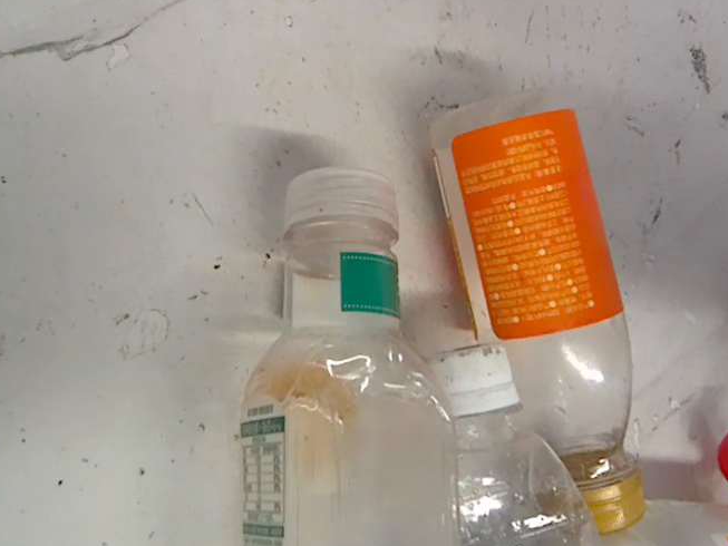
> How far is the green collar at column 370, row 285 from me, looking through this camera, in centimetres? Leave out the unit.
25.2
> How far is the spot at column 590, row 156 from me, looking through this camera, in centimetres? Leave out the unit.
39.8
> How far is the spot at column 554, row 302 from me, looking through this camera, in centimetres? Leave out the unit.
29.1
